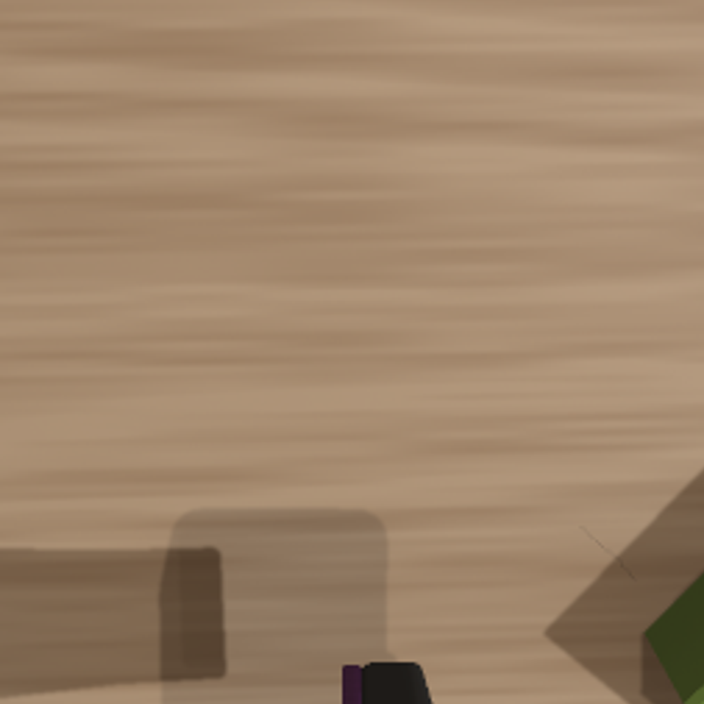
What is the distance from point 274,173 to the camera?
156 mm

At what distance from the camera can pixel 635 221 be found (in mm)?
159

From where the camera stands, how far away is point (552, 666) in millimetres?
179

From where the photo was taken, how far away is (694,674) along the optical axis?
161 mm

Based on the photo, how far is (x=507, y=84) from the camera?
15.3cm

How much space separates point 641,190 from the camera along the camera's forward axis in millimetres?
158

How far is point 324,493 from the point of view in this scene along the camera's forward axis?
0.17m

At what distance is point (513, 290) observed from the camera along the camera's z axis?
162mm
